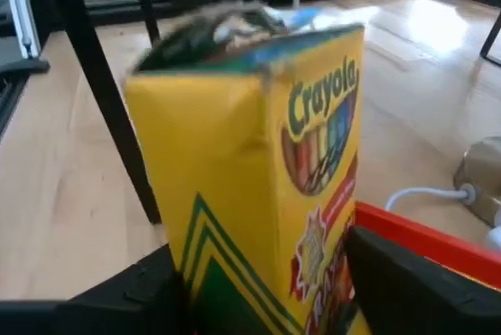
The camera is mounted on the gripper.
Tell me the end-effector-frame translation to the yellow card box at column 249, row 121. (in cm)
left by 1.1, then up by 4.6, then back by 4.3
